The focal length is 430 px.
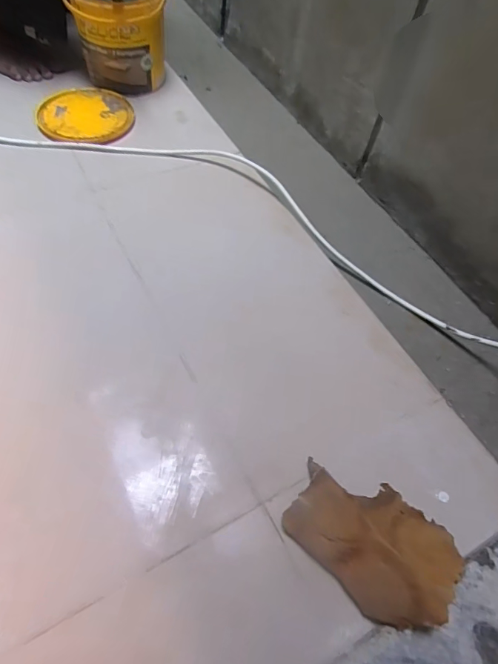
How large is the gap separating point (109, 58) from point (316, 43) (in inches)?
16.37

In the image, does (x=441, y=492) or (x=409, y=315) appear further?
(x=409, y=315)

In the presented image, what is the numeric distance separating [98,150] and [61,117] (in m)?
0.126

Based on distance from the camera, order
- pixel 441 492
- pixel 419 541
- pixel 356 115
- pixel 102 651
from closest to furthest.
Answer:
pixel 102 651 → pixel 419 541 → pixel 441 492 → pixel 356 115

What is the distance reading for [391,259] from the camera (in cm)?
80.2

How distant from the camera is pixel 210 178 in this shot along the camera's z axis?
0.805m

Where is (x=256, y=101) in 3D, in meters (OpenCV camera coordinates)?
(0.017, -0.548, 1.025)

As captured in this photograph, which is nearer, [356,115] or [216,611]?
[216,611]

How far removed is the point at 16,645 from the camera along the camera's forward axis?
427 millimetres

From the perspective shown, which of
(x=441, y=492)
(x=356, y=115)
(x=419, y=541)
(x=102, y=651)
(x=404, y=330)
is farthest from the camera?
(x=356, y=115)

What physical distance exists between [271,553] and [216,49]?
1198 mm

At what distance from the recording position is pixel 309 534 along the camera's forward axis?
0.479 meters

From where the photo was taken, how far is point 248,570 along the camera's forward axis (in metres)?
0.483

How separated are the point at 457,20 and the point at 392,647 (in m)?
0.785

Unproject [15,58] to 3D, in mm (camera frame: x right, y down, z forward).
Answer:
(-513, -602, 949)

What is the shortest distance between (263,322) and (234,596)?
0.358 metres

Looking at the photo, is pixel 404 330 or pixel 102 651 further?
pixel 404 330

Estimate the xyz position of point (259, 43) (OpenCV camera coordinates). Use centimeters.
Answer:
(2.4, -69.4, 103.5)

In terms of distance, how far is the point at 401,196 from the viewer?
0.808 m

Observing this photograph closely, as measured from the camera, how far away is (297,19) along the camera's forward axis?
0.881 metres

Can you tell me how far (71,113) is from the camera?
33.99 inches

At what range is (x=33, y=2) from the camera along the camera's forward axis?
843 millimetres

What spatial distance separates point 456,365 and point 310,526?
0.369m
